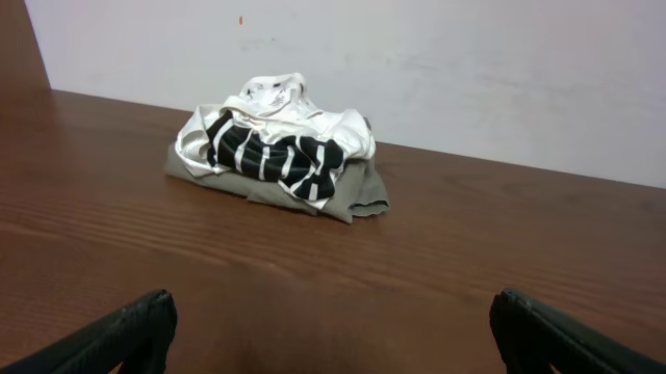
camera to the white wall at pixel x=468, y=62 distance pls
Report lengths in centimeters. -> Somewhere near 54.0 cm.
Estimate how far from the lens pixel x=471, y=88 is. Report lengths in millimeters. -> About 561 mm from the camera.
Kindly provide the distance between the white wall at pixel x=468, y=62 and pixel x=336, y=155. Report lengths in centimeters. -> Around 32.1 cm, point to point.
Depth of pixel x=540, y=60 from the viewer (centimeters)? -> Around 53.2 cm.
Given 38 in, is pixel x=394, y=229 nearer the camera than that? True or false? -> True.
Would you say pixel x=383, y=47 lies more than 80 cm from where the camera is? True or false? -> False.
